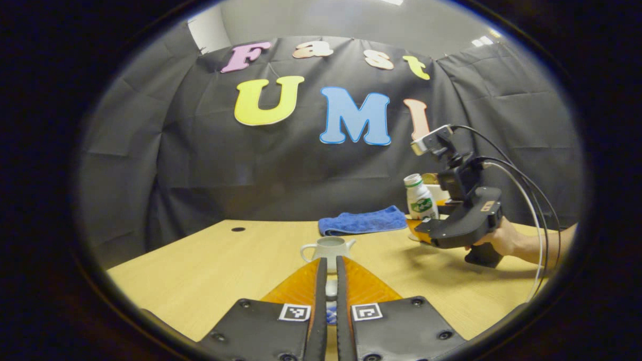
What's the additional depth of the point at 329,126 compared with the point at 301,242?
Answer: Compared with the point at 301,242, the point at 329,126 is farther from the lens by 239 millimetres.
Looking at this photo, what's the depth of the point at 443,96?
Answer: Looking through the camera, the point at 443,96 is about 751 millimetres away.
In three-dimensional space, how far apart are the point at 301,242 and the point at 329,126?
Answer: Measured point to point, the point at 301,242 and the point at 329,126 are 541 millimetres apart.
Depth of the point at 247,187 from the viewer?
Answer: The z-distance from the camera to the point at 247,187 is 693 millimetres.
